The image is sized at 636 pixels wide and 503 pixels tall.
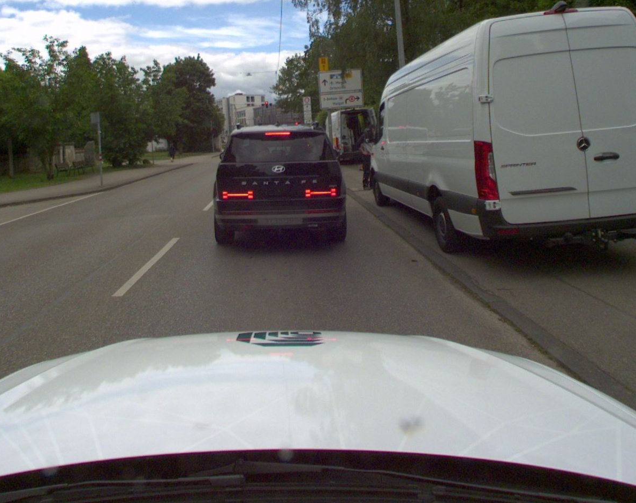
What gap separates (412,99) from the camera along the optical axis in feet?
24.4

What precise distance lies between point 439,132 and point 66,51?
837 inches

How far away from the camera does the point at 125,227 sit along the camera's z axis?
30.2 ft

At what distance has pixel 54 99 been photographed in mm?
21418

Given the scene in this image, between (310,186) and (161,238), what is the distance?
2821 millimetres

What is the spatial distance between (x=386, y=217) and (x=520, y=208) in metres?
4.33

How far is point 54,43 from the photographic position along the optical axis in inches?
820

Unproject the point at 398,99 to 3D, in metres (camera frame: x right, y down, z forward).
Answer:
(1.31, -2.45, 8.35)

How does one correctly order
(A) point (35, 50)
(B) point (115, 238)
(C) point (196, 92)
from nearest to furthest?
(B) point (115, 238) < (A) point (35, 50) < (C) point (196, 92)

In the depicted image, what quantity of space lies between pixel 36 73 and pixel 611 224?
24555 mm

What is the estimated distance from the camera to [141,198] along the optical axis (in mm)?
14367

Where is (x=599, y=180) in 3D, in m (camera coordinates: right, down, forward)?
(2.71, -0.71, 5.26)

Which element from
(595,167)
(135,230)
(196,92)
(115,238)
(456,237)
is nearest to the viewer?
(595,167)

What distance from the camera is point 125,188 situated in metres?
19.9

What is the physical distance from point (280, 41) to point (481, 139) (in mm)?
21439

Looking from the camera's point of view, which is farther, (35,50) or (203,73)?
(203,73)

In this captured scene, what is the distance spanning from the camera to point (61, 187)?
19.9 m

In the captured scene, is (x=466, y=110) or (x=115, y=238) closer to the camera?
(x=466, y=110)

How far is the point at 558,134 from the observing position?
514cm

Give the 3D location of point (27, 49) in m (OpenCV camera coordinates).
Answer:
(-12.62, -8.43, 20.21)

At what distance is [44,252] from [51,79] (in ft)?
57.4

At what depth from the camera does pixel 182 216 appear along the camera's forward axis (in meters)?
10.0

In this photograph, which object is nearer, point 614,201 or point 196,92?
point 614,201
